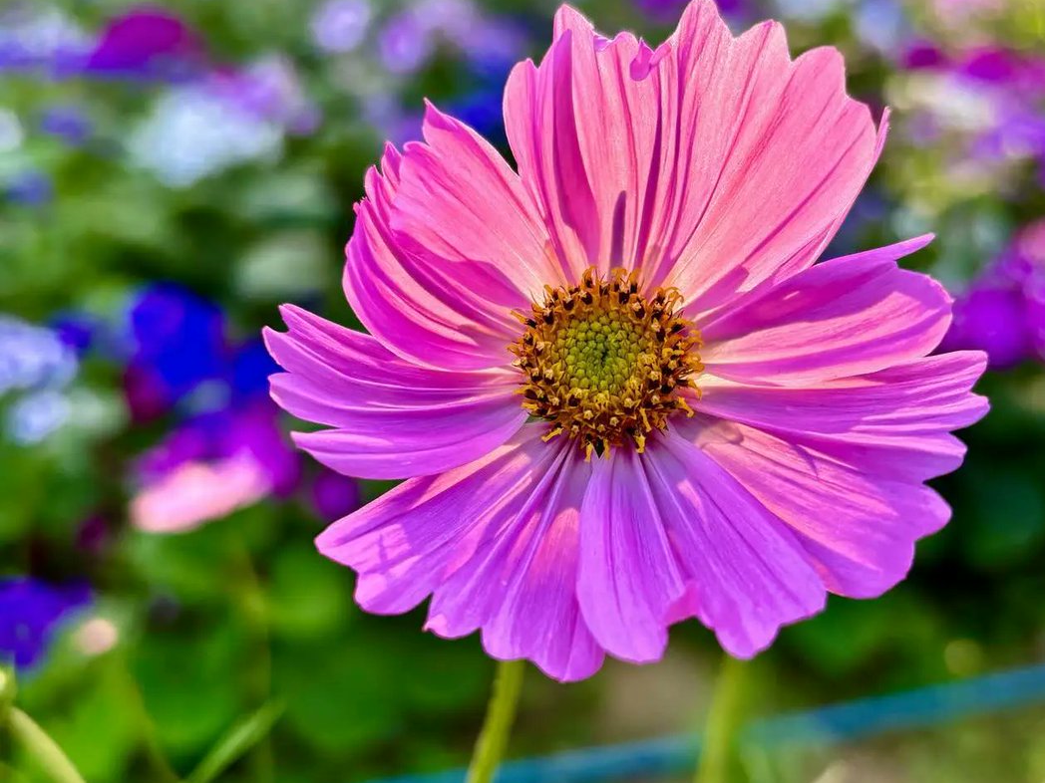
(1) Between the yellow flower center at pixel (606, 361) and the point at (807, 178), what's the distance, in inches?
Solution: About 1.2 inches.
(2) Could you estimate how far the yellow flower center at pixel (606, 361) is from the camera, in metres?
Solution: About 0.190 metres.
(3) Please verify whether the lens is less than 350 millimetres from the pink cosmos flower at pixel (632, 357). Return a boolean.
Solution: True
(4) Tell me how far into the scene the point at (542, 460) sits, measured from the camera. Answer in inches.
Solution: About 7.2 inches.
